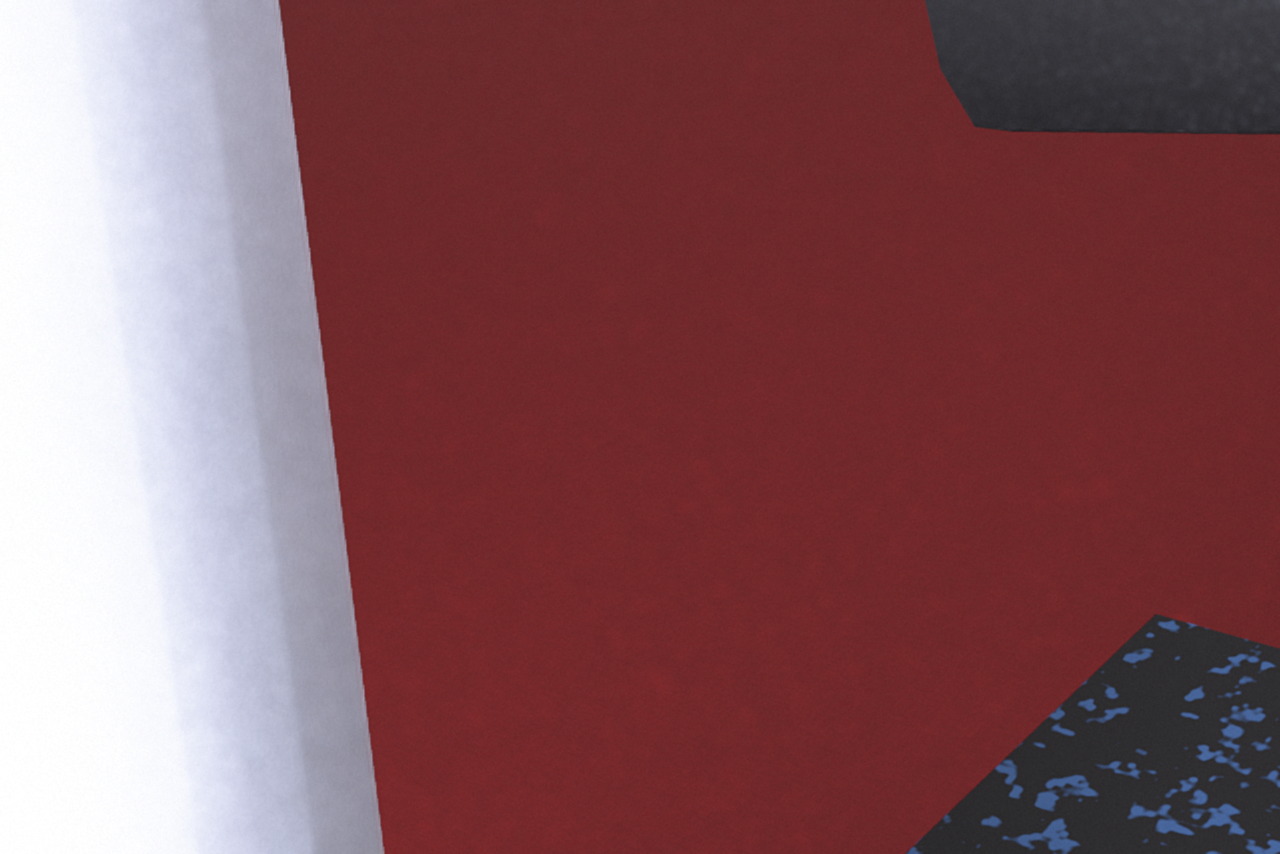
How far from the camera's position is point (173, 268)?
0.293 m

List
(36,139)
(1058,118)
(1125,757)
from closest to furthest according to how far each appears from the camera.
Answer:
1. (36,139)
2. (1058,118)
3. (1125,757)

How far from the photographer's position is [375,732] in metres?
2.073

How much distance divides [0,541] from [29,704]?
2.2 centimetres

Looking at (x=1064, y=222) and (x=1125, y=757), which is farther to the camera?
(x=1064, y=222)

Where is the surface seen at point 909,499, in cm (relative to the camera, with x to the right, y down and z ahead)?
(25.7, 6.9, 226.6)

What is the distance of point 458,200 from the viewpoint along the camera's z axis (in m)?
3.152

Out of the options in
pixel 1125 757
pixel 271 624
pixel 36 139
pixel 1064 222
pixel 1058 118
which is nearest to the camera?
pixel 36 139

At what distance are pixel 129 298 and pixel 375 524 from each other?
2129 millimetres

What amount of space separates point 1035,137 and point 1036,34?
261.3cm

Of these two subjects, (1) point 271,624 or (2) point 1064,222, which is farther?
(2) point 1064,222

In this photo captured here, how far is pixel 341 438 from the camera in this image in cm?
258.9

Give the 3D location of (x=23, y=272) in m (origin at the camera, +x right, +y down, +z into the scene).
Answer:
(-0.074, -0.018, 0.283)

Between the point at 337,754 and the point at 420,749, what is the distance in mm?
1730

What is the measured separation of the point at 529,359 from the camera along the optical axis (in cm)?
268.4

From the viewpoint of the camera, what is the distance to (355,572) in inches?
91.56

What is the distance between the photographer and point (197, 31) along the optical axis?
0.290 meters

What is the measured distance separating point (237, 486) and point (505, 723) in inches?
69.45

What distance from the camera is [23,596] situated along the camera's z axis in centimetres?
29.3

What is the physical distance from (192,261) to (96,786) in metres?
0.068

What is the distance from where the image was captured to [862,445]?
237.5 centimetres

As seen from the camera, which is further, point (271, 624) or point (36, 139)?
point (271, 624)

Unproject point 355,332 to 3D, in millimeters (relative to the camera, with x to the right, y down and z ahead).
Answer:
(-339, -113, 2832)
